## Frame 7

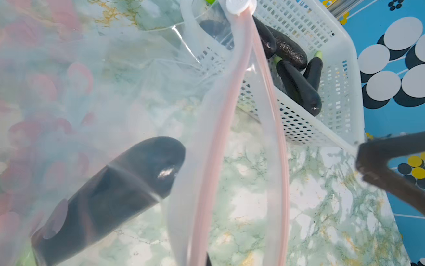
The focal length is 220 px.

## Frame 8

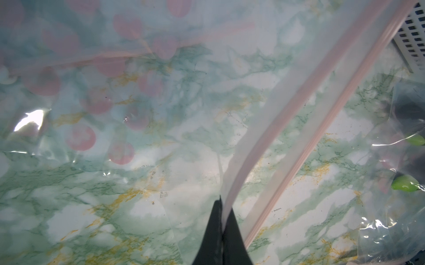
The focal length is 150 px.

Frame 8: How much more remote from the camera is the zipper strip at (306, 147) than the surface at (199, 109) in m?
0.038

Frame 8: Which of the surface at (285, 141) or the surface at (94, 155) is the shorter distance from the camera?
surface at (94, 155)

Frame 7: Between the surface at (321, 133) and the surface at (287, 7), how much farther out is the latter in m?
0.113

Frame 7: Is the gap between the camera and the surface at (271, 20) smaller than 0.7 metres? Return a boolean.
True

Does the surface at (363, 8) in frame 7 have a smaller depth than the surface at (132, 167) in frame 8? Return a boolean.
False

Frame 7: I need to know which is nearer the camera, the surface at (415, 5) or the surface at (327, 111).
surface at (327, 111)

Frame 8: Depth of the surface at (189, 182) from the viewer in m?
0.195

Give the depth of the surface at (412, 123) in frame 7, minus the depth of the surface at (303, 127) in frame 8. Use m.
0.416

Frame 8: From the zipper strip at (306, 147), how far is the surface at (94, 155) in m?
0.276

